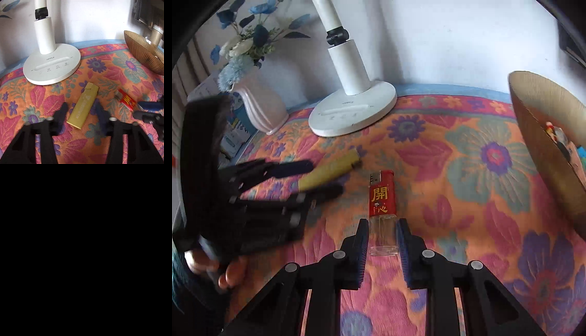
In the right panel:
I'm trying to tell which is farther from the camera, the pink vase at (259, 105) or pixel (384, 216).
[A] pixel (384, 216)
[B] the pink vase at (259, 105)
[B]
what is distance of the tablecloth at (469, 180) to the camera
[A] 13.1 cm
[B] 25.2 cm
[A]
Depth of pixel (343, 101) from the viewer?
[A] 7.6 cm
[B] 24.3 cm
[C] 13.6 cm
[B]
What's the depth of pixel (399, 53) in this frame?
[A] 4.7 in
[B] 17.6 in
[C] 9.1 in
[C]
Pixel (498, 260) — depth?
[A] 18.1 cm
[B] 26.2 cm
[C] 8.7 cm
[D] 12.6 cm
[C]
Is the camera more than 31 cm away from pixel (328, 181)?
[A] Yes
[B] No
[B]
